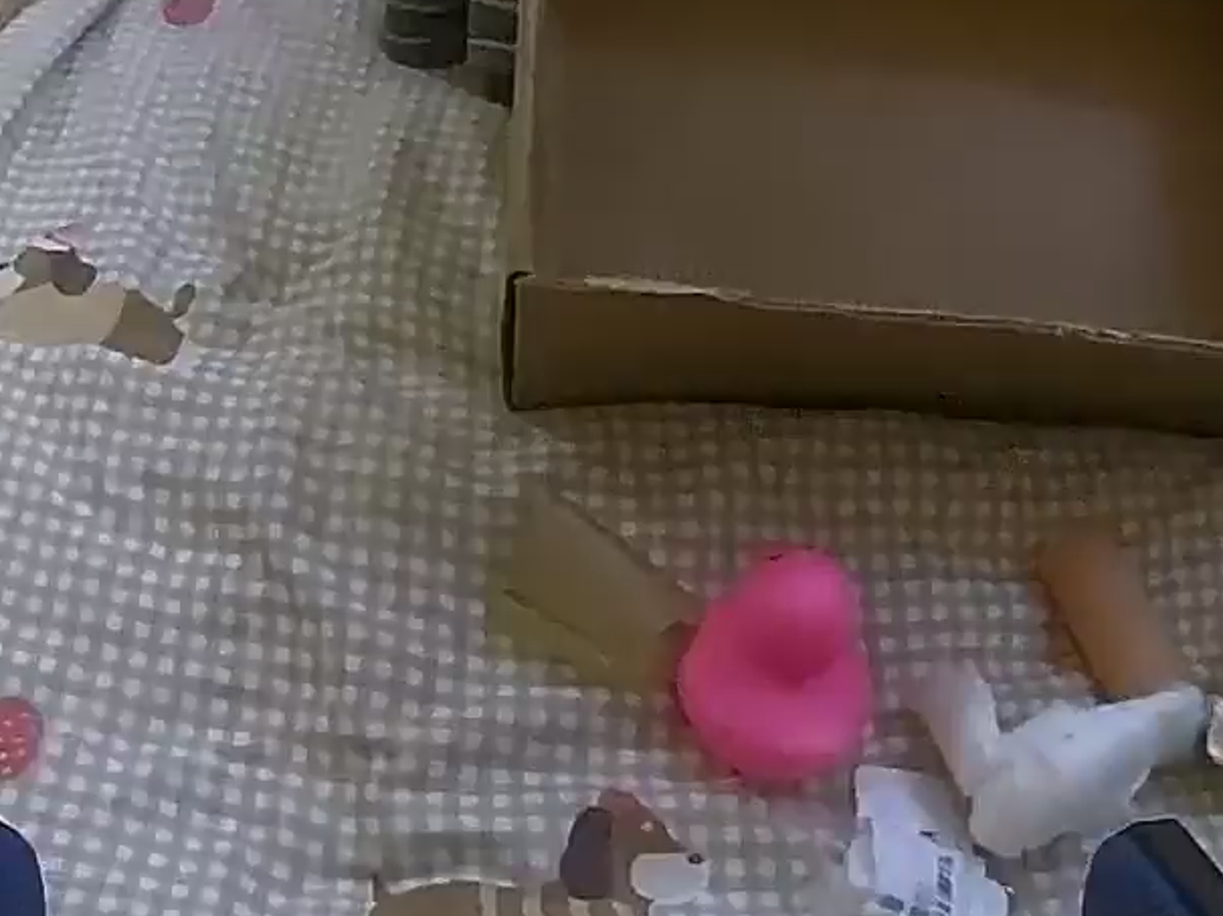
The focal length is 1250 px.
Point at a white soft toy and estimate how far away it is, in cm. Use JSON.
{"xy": [1076, 765], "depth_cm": 25.1}
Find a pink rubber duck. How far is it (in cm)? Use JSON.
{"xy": [773, 674], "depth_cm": 27.1}
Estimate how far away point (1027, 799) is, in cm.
25.3
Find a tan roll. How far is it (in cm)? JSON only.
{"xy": [1086, 565], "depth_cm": 30.5}
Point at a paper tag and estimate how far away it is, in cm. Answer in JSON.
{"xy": [918, 874], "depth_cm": 24.9}
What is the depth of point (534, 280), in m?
0.26
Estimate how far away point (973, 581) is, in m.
0.31
